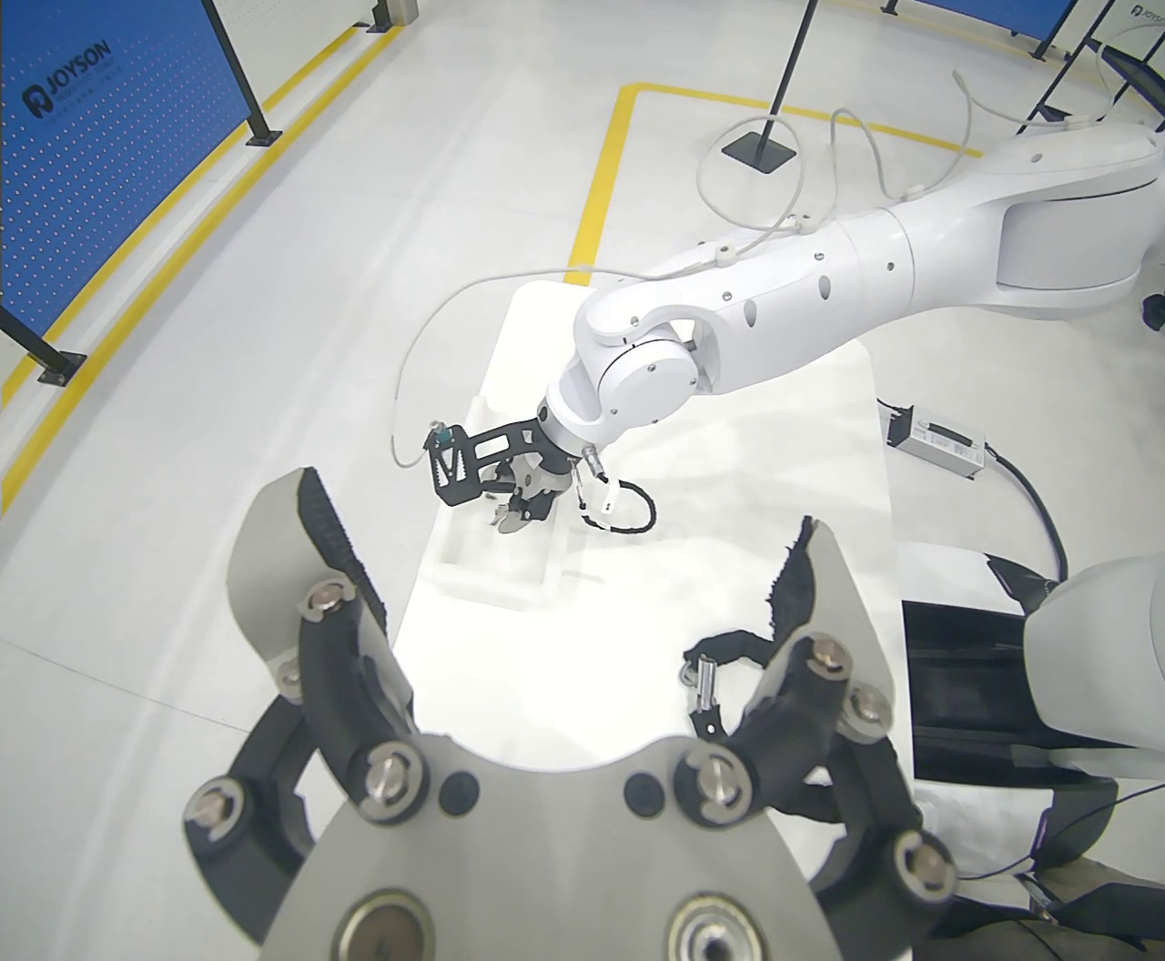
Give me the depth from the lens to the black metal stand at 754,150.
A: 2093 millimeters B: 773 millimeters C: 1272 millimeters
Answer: A: 2093 millimeters
